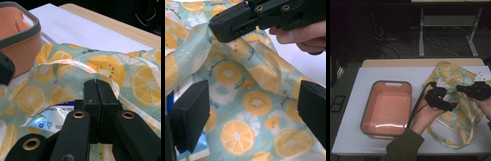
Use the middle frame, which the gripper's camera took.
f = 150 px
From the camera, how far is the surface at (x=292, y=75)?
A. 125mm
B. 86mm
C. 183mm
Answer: C
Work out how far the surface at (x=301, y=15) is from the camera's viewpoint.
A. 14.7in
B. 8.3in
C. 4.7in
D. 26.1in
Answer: C
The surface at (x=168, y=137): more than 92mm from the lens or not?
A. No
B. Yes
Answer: A
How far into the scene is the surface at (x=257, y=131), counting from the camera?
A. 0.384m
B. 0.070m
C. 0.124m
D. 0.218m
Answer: D
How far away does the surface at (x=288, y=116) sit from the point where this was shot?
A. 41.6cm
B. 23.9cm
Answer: B
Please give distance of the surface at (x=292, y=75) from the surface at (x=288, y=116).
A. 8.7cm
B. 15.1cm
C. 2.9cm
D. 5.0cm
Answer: A
